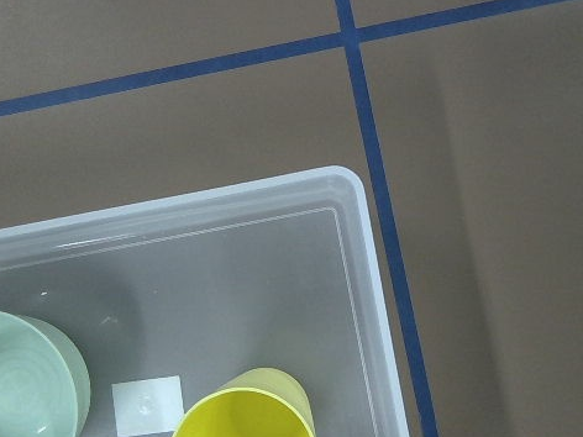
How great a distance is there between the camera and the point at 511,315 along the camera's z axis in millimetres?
365

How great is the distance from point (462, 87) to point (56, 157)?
0.897 feet

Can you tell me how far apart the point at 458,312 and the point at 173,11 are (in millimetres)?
274

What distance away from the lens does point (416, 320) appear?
0.370 m

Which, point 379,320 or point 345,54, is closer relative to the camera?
point 379,320

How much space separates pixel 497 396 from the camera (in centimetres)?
36.5

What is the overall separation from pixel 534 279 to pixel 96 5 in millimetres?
342

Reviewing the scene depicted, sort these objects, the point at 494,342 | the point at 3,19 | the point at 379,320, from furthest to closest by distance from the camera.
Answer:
the point at 3,19
the point at 494,342
the point at 379,320

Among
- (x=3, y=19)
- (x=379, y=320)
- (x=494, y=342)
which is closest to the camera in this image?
(x=379, y=320)

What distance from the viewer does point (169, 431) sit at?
15.04 inches

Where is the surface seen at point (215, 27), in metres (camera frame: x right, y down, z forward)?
(-0.051, -0.128, 0.383)

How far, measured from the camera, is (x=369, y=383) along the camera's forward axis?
14.53 inches

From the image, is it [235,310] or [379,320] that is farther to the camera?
[235,310]

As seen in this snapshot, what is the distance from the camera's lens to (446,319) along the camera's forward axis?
0.369 metres

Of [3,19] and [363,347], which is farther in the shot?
[3,19]

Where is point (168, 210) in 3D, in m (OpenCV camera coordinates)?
(-0.062, -0.004, 0.295)

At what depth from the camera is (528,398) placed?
14.31 inches

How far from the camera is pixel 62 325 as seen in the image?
0.389 metres

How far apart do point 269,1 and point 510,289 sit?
9.72 inches

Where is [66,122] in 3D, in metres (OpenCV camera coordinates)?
(-0.150, -0.064, 0.391)

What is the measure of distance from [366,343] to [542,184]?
15.4cm

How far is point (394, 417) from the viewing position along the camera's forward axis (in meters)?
0.286

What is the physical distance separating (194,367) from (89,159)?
153 mm
